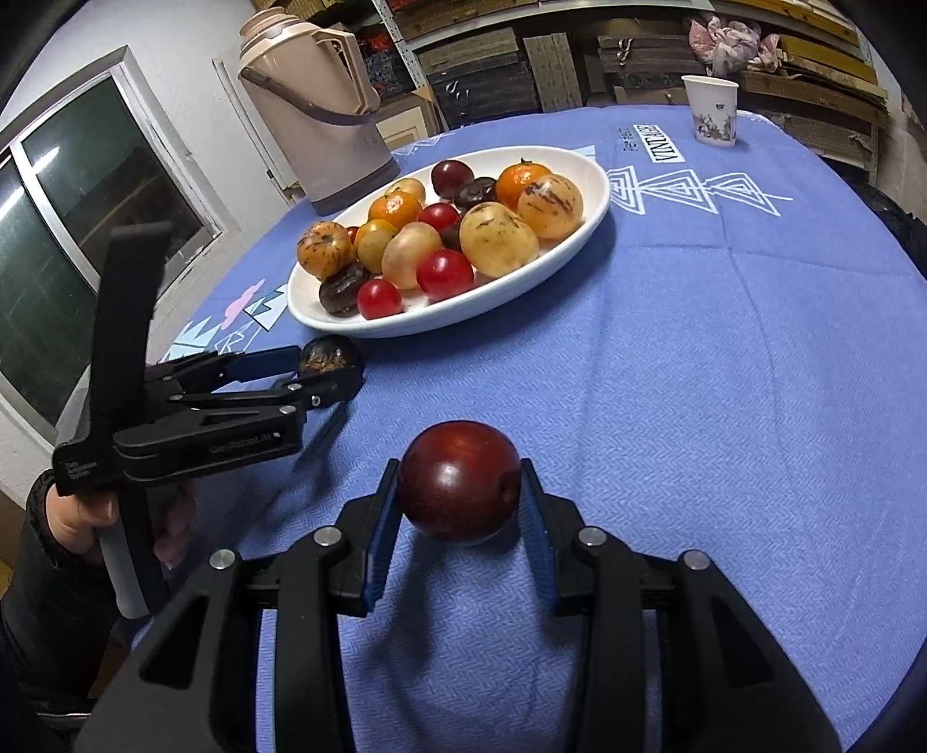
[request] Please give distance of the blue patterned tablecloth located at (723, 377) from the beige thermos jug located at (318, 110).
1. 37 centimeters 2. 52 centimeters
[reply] 2
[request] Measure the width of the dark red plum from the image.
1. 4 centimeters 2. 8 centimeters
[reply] 1
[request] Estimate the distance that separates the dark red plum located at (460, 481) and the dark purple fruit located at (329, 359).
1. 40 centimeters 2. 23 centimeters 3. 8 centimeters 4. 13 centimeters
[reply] 4
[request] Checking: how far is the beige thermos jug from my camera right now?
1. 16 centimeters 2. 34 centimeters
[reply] 2
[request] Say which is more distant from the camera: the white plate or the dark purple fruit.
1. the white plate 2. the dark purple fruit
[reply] 2
